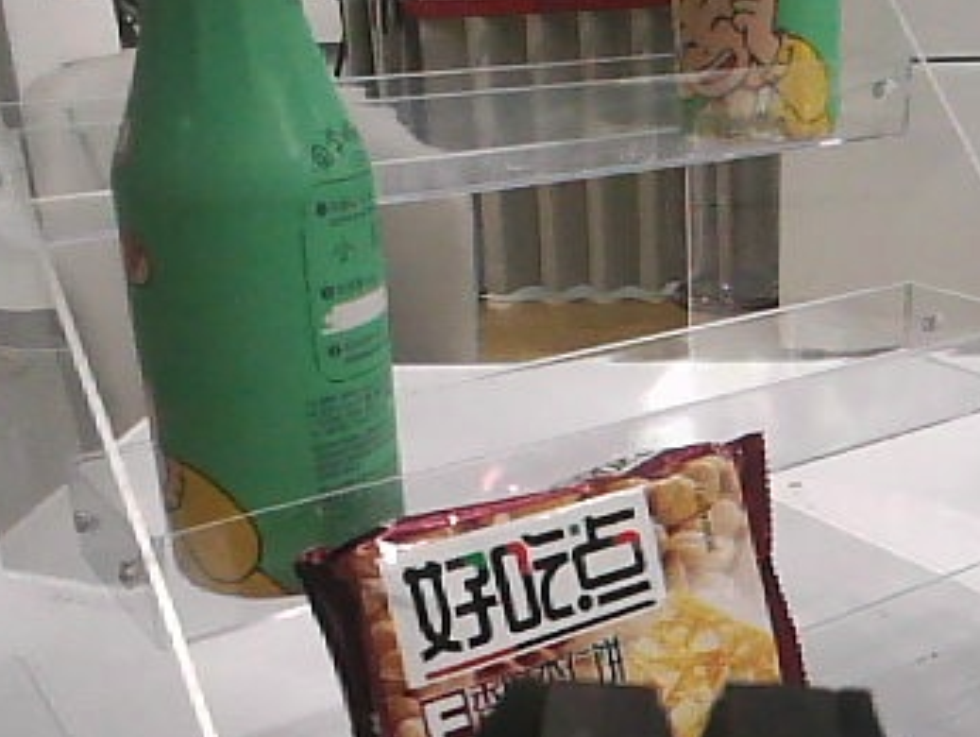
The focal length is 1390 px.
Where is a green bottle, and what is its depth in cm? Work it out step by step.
Position in the image: (245, 174)
Endpoints: (122, 235), (374, 197)
Span in the image = sqrt((374 - 122)^2 + (235 - 197)^2) = 255 px
Physical span: about 6.3 cm
Distance = focal length * physical span / span in the image = 1390 * 6.3 / 255 = 34.3 cm
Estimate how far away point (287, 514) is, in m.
0.368
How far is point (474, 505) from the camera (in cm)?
36.8
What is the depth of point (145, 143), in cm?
34.6
